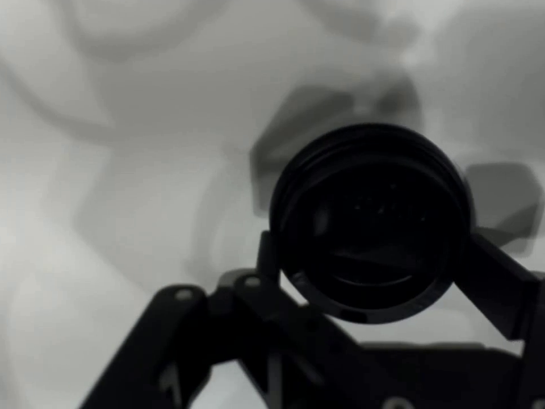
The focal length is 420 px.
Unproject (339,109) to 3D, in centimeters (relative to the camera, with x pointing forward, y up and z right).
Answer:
(14.8, 3.4, 2.4)

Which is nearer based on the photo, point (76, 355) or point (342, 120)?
point (342, 120)

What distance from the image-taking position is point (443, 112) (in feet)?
0.474

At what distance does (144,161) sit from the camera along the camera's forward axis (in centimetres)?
16.4

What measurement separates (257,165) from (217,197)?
22 millimetres

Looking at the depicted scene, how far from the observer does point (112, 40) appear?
0.484ft

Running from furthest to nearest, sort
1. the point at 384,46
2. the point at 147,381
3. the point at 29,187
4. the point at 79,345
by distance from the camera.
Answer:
the point at 79,345, the point at 29,187, the point at 384,46, the point at 147,381

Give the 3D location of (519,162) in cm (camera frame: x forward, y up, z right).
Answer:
(14.8, 1.5, 9.0)

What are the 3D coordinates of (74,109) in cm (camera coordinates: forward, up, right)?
(15.9, 3.5, -7.4)

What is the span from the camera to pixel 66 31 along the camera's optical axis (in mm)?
148

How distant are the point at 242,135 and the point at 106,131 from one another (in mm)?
52

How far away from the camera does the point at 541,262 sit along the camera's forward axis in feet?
0.536

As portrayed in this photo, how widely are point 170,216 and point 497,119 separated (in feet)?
0.423

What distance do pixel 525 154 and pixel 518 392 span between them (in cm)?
10.4

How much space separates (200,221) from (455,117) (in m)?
0.105

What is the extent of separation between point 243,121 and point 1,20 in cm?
9.0

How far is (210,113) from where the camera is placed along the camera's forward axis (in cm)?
15.4

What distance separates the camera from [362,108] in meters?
0.147

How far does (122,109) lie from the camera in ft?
0.514

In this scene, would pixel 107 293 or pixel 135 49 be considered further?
pixel 107 293

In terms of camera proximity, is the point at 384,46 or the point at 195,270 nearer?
the point at 384,46

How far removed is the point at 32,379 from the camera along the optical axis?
0.716 ft

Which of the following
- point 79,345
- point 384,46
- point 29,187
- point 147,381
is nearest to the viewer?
point 147,381
